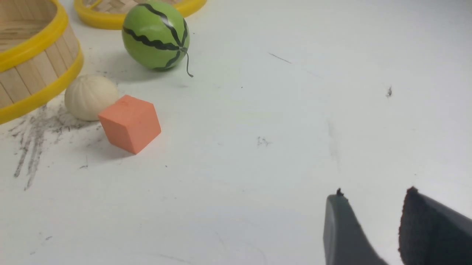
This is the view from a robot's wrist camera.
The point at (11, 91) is 0.031 m above the table.
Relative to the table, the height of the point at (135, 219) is 0.000 m.
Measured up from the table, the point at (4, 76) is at 0.049 m.
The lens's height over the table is 0.220 m.
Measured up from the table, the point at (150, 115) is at 0.028 m.
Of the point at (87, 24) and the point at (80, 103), the point at (87, 24) is lower.
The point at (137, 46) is 0.044 m above the table.
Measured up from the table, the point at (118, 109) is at 0.037 m.
